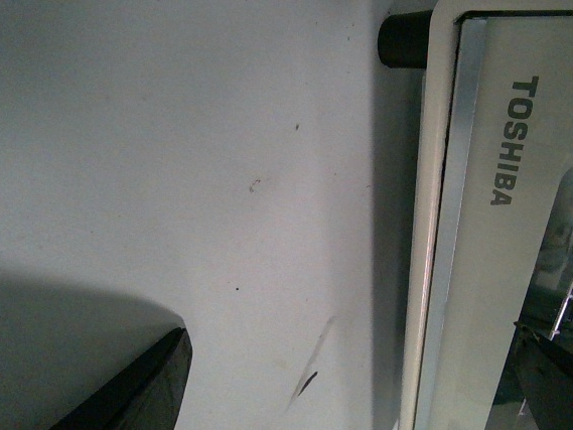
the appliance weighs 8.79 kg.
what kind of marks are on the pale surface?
it has scattered small dark specks and a smudgy dark streak.
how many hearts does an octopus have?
an octopus has three hearts.
Along the gripper's pointing direction, how far is the fingertip plane from the oven at (x=510, y=252)?
approximately 3.4 cm
In the camera on the hand, the oven at (x=510, y=252) is how much up or down from the gripper center line?
0.3 cm up
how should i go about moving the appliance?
unplug it, let it cool, lift with both hands
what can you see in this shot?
toshiba appliance, pale surface, dark gripper fingers
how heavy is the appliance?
8.79 kg
